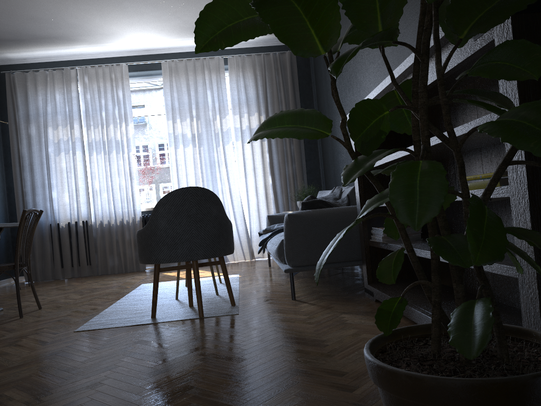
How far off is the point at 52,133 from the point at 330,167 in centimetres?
371

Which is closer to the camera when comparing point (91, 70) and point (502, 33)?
point (502, 33)

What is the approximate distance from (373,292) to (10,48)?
5.60m

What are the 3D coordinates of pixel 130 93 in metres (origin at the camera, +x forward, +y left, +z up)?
(6.28, 1.88, 1.57)

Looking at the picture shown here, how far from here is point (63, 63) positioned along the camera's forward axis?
6.39 m

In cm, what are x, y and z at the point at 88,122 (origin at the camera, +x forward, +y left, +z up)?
(619, 240, 116)

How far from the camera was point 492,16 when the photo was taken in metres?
0.76

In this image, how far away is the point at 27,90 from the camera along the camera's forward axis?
20.4 feet

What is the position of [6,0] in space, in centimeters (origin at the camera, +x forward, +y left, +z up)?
(473, 267, 212)

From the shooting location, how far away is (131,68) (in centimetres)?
645

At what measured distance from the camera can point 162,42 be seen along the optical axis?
6204 millimetres

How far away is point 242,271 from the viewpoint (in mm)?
5077

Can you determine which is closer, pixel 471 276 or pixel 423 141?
pixel 423 141

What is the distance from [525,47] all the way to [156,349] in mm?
1965

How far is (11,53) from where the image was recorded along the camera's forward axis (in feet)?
20.1

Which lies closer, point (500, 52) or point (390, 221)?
point (500, 52)

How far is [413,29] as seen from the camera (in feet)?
9.66

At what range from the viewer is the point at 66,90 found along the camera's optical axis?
20.3 ft

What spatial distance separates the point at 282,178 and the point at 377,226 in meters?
3.38

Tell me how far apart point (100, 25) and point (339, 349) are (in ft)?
16.5

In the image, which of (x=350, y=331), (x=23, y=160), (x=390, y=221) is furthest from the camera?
(x=23, y=160)

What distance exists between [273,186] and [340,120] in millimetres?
1549

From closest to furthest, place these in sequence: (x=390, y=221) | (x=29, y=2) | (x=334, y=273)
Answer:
(x=390, y=221)
(x=334, y=273)
(x=29, y=2)
